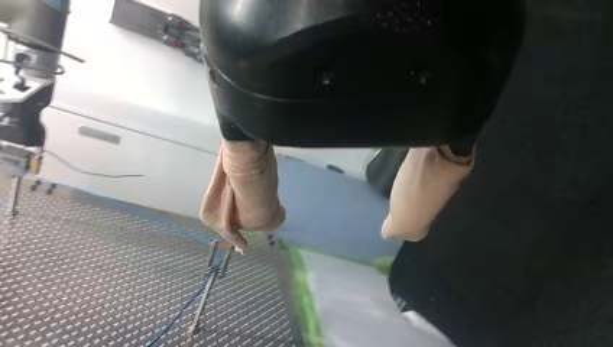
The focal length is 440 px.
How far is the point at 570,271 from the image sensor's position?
0.86 m

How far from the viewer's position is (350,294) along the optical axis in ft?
3.36

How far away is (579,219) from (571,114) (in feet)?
0.70

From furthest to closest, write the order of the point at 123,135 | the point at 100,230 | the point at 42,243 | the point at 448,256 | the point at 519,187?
the point at 123,135, the point at 448,256, the point at 519,187, the point at 100,230, the point at 42,243

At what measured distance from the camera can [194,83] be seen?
1.55 metres

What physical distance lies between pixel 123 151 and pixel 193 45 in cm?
43.1

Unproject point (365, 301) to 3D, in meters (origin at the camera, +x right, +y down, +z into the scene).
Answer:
(0.124, 0.265, 1.019)

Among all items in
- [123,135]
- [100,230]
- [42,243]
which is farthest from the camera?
[123,135]

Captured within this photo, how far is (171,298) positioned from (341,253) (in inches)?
21.81

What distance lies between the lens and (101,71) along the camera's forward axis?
147.2cm

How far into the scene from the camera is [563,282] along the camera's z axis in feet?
2.84

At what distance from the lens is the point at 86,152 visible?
1.36 meters

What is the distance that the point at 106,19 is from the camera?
142.0 centimetres

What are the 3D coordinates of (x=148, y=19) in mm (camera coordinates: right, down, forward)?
(-531, -546, 1436)

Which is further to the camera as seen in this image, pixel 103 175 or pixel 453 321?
pixel 103 175

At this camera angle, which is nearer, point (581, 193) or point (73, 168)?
point (581, 193)

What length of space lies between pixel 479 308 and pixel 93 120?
118.3 cm

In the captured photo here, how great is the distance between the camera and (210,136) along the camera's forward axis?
1533 millimetres

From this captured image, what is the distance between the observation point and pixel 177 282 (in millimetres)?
809

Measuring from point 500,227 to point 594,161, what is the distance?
22.4 cm

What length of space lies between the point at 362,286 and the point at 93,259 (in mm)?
603

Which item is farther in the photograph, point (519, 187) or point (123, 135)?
point (123, 135)

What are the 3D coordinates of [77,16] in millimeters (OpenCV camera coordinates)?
(-741, -540, 1393)
